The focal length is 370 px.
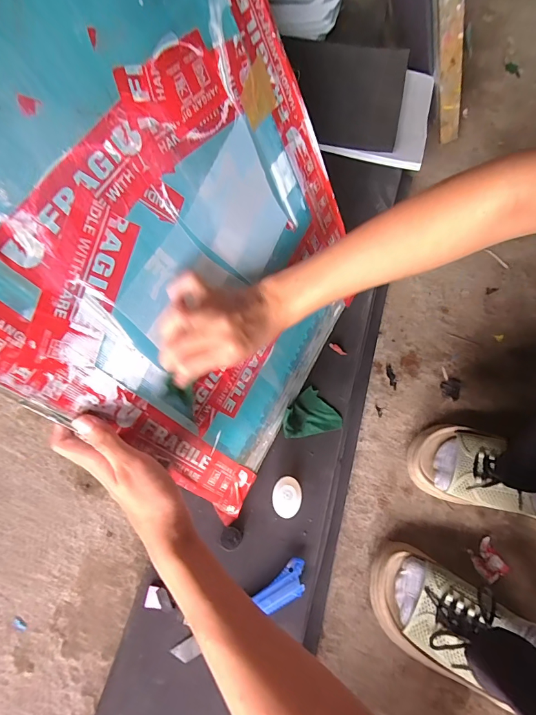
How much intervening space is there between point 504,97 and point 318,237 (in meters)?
0.825

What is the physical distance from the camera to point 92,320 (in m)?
0.259

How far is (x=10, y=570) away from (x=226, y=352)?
0.445m

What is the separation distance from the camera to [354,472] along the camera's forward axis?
52.0cm

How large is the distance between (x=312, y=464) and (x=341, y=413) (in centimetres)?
7.8

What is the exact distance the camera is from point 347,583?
468mm

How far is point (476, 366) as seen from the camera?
23.01 inches

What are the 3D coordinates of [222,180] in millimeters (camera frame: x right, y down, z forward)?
(-40, -155, 319)

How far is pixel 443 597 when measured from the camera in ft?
1.371

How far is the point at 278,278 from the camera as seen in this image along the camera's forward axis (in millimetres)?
335

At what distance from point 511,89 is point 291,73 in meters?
0.875

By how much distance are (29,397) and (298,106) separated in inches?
14.22

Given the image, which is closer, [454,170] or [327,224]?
[327,224]

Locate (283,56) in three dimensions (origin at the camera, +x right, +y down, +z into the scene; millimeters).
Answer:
(15, -280, 340)

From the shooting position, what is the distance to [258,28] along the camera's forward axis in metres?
0.315

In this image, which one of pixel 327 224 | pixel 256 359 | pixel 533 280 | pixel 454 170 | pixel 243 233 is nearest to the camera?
pixel 243 233

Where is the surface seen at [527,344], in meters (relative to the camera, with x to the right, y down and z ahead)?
(0.433, -0.021, 0.608)

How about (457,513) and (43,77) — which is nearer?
(43,77)

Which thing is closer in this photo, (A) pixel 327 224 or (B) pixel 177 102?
(B) pixel 177 102

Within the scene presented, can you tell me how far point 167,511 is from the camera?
0.259 meters

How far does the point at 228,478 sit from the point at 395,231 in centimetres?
30.4

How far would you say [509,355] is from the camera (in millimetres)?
600

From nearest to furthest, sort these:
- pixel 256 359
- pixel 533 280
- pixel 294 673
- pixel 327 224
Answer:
pixel 294 673 → pixel 256 359 → pixel 327 224 → pixel 533 280
